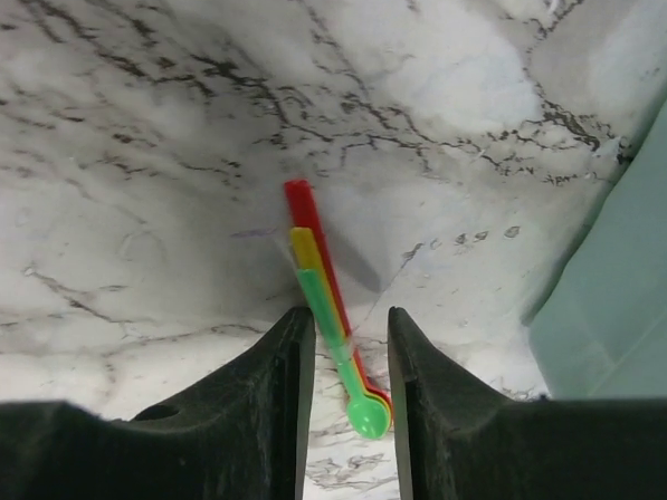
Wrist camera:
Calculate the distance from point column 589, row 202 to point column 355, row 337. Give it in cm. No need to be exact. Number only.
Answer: 9
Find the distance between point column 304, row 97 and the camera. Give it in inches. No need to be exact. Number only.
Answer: 4
